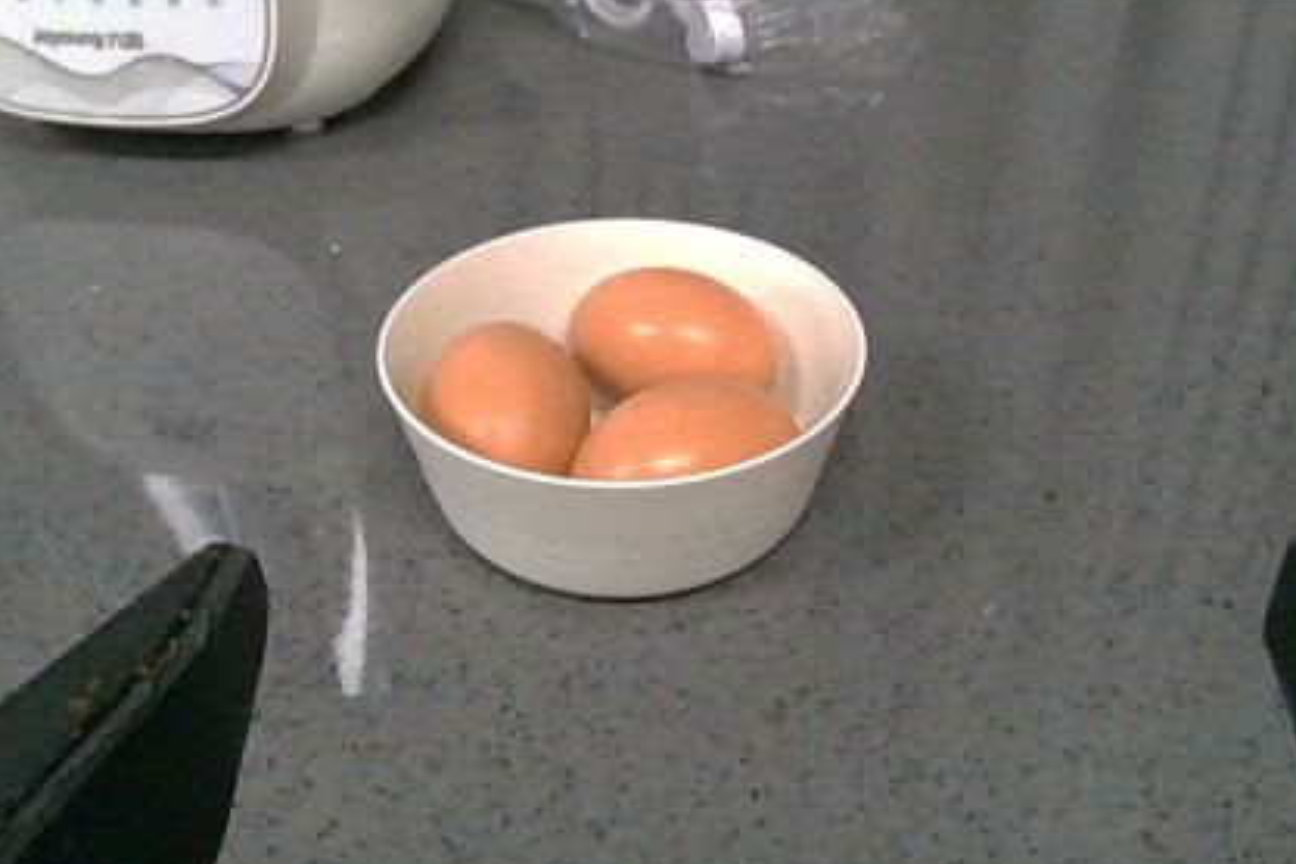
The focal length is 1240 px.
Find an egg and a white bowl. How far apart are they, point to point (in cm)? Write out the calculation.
Egg: at (505, 396), depth ≈ 29.1 cm
White bowl: at (582, 536), depth ≈ 26.9 cm
Gap in the image plane ≈ 3.5 cm
Depth gap = 29.1 − 26.9 = 2.2 cm
Distance = √(gap in the image plane² + depth gap²) = √(3.5² + 2.2²) = 4.1 cm
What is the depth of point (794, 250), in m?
0.44
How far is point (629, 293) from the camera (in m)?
0.33
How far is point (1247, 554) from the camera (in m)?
0.30
